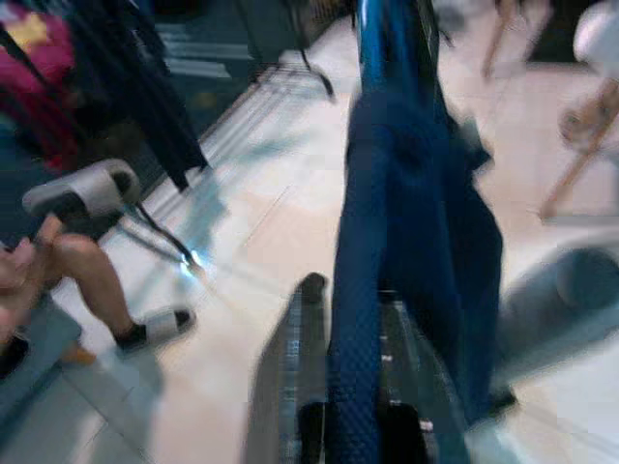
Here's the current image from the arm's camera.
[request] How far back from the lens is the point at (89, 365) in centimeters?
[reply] 104.6cm
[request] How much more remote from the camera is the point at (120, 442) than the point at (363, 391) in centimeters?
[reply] 81.2cm
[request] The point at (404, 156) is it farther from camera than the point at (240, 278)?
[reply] No
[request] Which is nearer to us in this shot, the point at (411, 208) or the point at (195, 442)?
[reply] The point at (411, 208)
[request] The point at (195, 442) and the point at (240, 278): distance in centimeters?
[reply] 41.8cm
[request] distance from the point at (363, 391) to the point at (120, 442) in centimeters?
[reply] 102.6cm
